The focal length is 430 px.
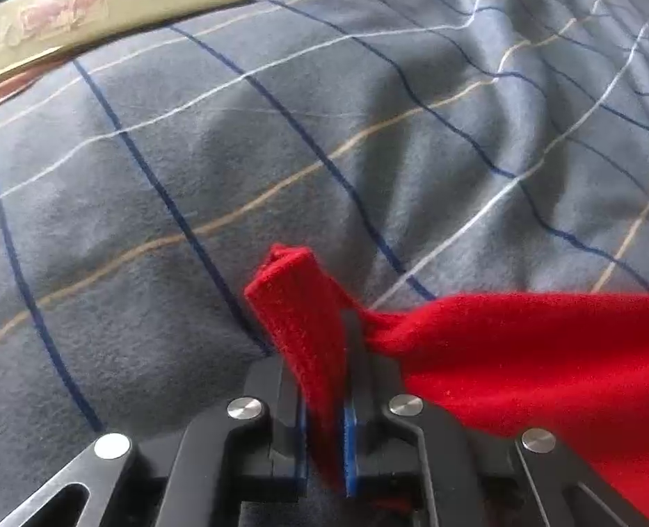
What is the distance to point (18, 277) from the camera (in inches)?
3.92

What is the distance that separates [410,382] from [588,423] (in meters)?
0.048

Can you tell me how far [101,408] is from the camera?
0.284 feet

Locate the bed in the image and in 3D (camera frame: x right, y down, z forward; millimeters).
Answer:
(391, 67), at (27, -77, 157)

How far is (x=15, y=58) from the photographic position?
158mm

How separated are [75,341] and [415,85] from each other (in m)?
0.146

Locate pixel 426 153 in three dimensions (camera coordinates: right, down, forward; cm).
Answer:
(3.4, -3.6, 13.7)

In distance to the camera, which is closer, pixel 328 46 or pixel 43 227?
pixel 43 227

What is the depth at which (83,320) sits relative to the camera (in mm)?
96

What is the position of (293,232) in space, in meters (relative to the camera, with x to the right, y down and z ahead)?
(-0.009, -0.009, 0.119)

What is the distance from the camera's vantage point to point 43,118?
13.5 cm

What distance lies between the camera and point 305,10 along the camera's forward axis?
0.593 feet

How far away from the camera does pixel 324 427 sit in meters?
0.084

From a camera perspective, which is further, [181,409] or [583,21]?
[583,21]

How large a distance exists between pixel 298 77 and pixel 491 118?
0.249 feet

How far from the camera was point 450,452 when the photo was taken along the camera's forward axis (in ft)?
0.217

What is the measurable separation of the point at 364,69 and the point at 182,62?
0.243 feet

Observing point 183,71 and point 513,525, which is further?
point 183,71
